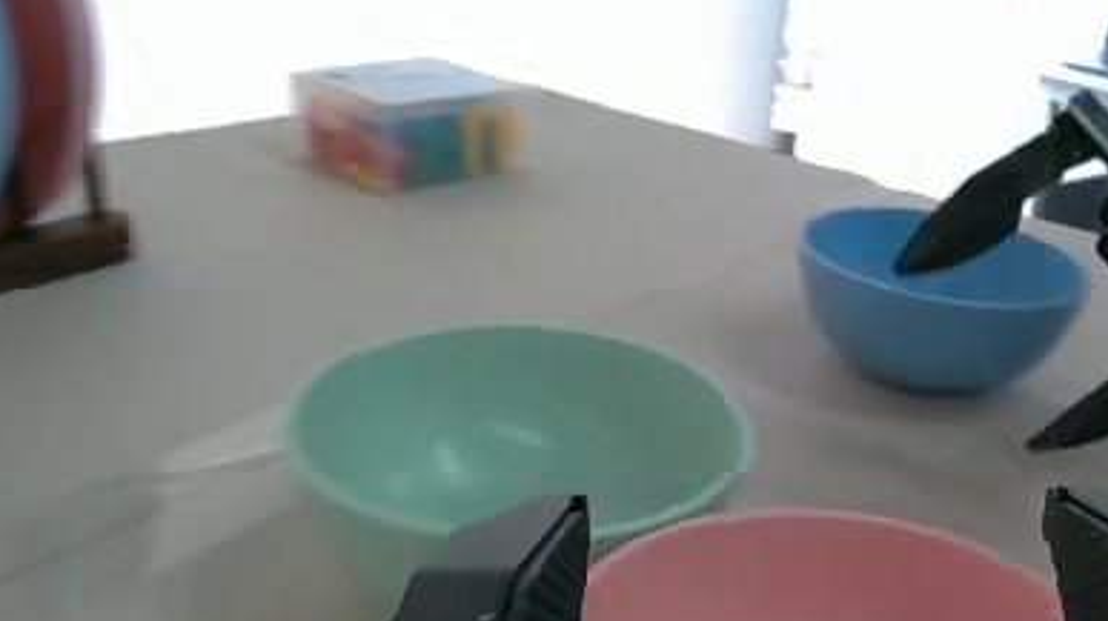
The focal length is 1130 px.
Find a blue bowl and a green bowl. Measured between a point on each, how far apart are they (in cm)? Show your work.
Blue bowl: pixel (957, 310), depth ≈ 46.3 cm
Green bowl: pixel (428, 433), depth ≈ 39.3 cm
Offset across the image ≈ 20.5 cm
Depth offset = 46.3 - 39.3 = 7.0 cm
Distance = √(offset across the image² + depth offset²) = √(20.5² + 7.0²) = 21.7 cm
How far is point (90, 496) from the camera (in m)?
0.375
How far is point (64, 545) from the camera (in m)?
0.350
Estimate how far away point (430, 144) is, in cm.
70.9
